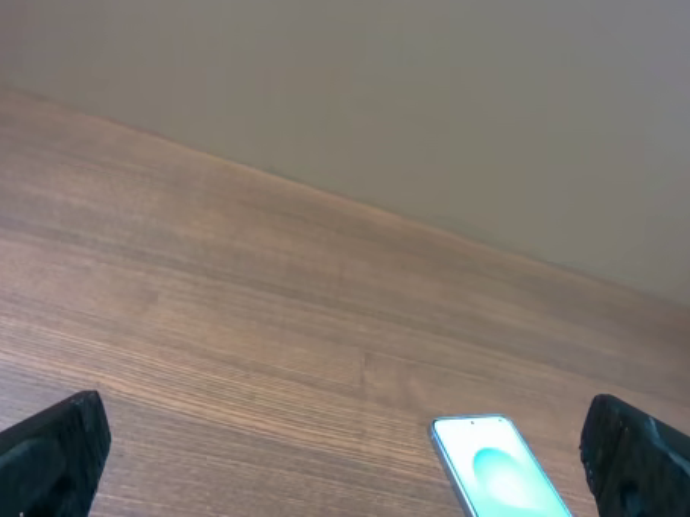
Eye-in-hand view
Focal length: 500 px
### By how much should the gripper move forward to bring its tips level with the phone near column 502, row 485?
0.144 m

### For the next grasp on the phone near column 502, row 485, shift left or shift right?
Right

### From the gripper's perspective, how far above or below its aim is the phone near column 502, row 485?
0.205 m down

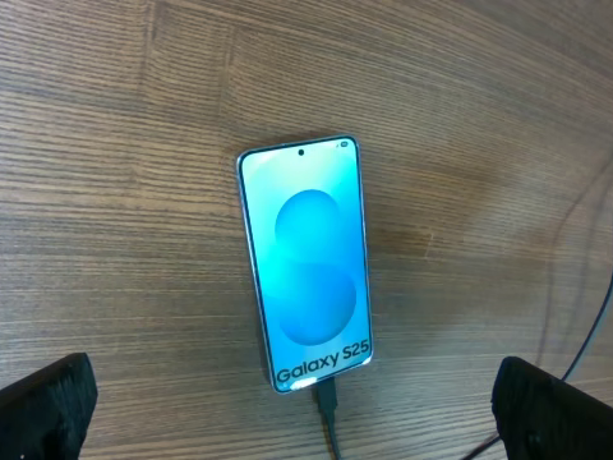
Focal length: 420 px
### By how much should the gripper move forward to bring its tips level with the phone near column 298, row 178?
0.140 m

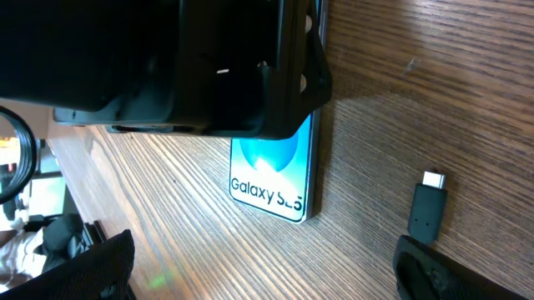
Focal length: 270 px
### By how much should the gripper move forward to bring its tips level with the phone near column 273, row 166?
0.079 m

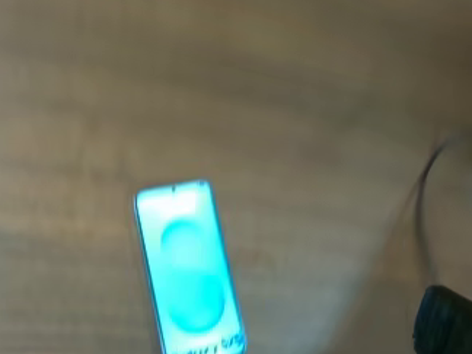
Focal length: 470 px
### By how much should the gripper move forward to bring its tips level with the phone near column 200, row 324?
0.206 m

